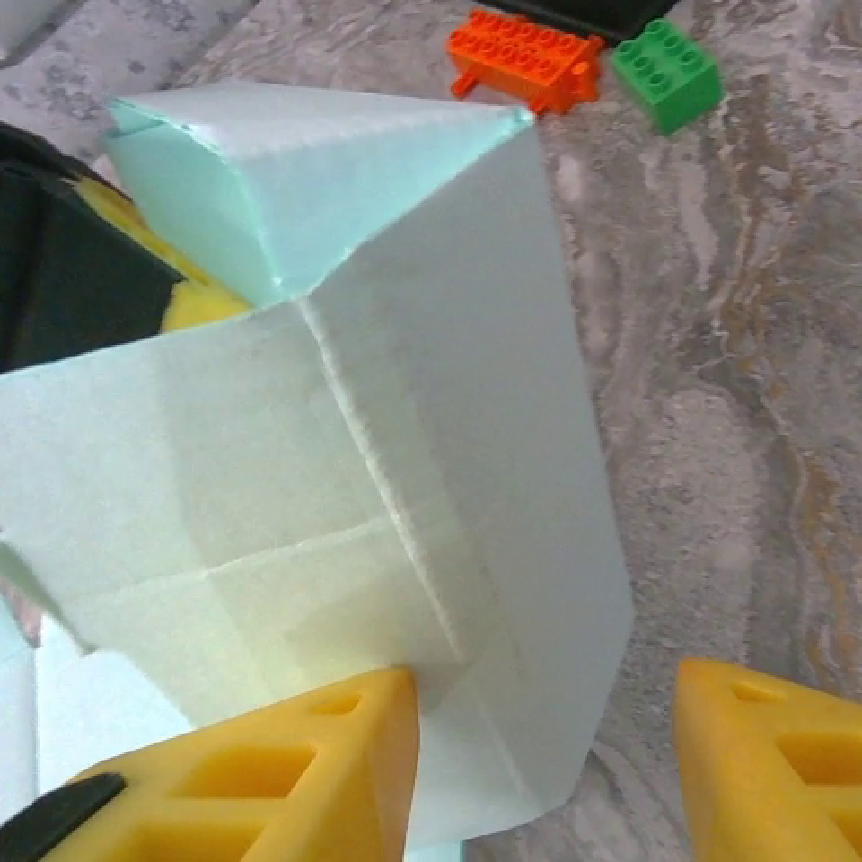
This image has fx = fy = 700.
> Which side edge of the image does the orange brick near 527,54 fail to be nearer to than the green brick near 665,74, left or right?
right
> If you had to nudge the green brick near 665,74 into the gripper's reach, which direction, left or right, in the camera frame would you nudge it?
left
